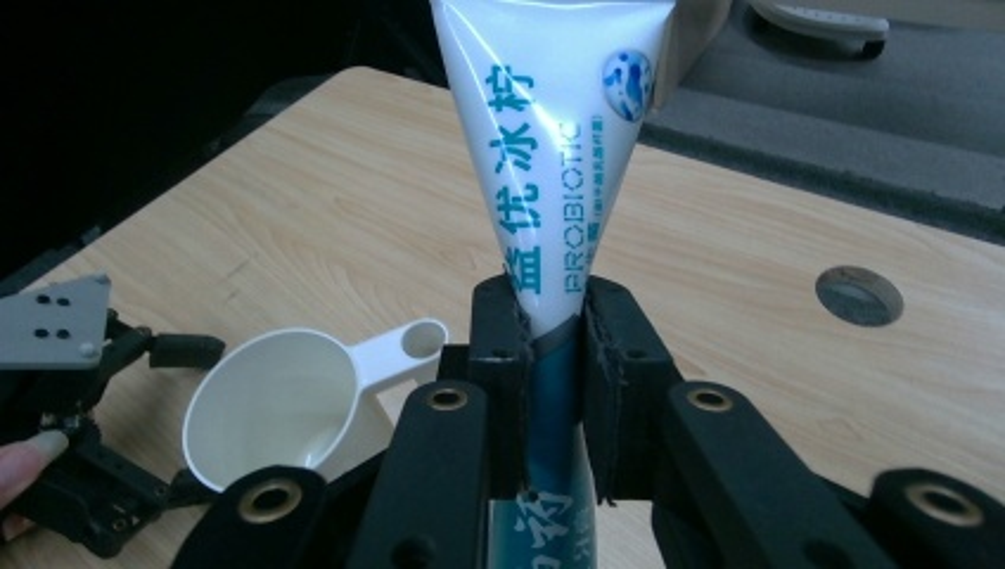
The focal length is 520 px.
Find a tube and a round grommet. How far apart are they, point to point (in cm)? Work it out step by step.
Tube: at (551, 152), depth ≈ 8.0 cm
Round grommet: at (856, 295), depth ≈ 32.6 cm
Offset in the image plane ≈ 22.0 cm
Depth offset = 32.6 - 8.0 = 24.6 cm
Total distance = sqrt(offset in the image plane^2 + depth offset^2) = sqrt(22.0^2 + 24.6^2) = 33.0 cm
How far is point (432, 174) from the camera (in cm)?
45.4
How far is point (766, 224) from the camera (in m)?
0.374
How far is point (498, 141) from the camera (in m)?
0.081
